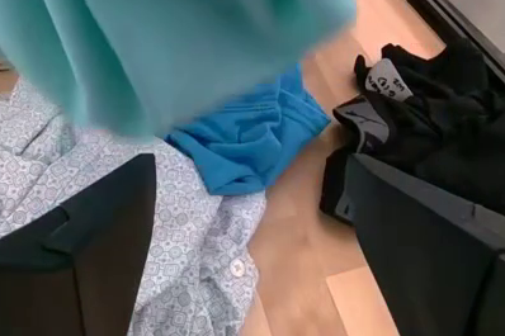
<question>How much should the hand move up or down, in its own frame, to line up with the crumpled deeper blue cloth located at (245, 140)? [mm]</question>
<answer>down 69</answer>
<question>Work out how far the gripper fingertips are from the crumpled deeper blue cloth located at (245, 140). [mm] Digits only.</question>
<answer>190</answer>
